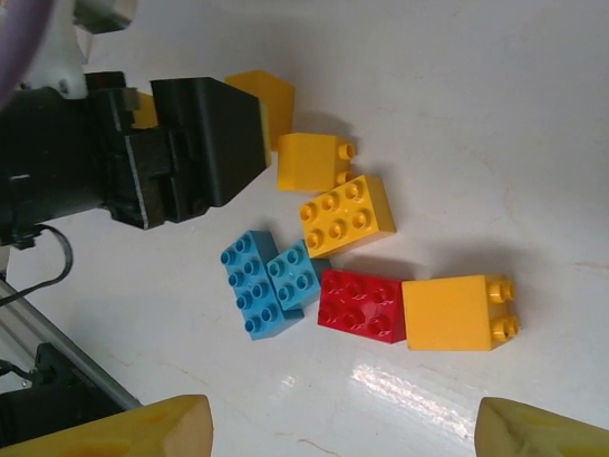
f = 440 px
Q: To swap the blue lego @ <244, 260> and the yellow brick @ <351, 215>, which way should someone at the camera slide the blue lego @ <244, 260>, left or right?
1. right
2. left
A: 1.
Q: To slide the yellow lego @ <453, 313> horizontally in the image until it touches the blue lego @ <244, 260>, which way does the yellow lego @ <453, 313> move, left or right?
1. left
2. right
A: 1.
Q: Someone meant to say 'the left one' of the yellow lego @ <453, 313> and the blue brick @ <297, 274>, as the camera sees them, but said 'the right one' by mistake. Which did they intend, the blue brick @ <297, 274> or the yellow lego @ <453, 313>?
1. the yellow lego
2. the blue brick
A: 2.
